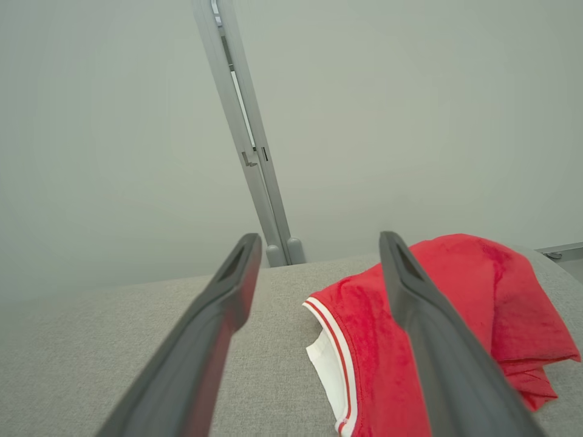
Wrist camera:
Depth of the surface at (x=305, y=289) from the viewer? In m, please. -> 0.413
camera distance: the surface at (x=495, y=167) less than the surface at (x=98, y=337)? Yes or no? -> no
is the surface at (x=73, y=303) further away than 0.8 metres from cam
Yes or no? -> no
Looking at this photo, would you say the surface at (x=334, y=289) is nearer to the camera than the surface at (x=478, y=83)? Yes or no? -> yes
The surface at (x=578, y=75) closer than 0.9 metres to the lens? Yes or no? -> yes
